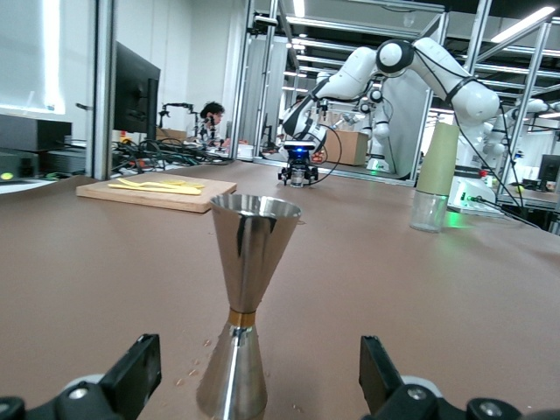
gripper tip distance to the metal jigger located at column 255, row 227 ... 0.056 meters
